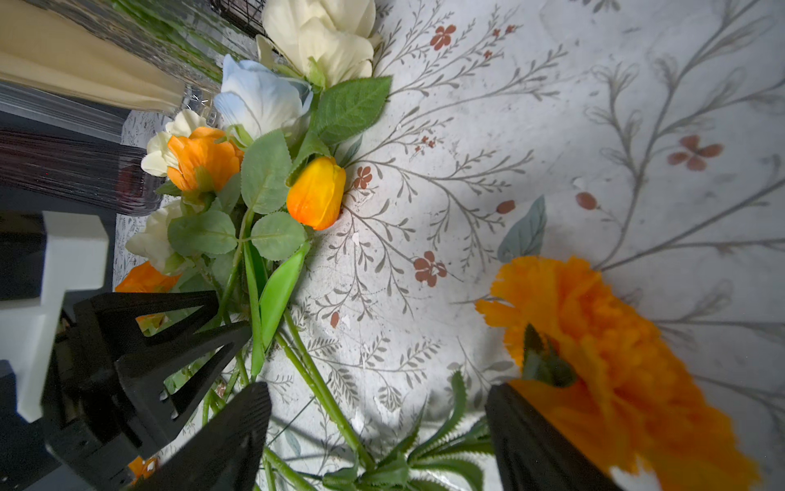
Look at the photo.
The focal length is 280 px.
What direction should the gripper shift laterally to get closer to the ruffled orange marigold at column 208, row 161?
Answer:
left
Looking at this photo, which direction (right or left) should the gripper shift to line up with the orange bud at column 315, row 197?
Answer:
left
